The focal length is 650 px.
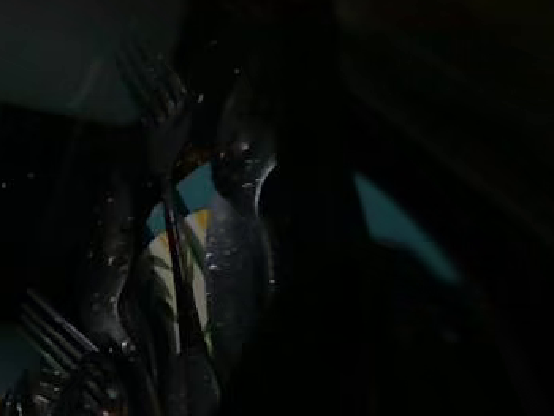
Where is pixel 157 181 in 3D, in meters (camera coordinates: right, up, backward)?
(-0.029, 0.007, -0.161)

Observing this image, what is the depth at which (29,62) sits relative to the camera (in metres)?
0.271

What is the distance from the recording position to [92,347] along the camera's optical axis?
0.652 ft

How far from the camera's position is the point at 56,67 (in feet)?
0.906

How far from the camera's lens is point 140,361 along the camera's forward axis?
0.496 ft

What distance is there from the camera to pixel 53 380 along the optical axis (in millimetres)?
213

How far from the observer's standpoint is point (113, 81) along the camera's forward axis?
0.946 ft

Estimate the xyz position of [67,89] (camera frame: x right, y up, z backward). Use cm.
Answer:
(-9.2, 5.2, -28.7)

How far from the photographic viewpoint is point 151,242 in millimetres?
155

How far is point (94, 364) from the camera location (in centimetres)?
18.8

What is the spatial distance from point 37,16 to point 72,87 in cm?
3.6

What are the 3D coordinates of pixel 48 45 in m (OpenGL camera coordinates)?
(-0.093, 0.067, -0.268)

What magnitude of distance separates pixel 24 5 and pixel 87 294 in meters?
0.130

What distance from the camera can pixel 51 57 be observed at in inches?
10.70
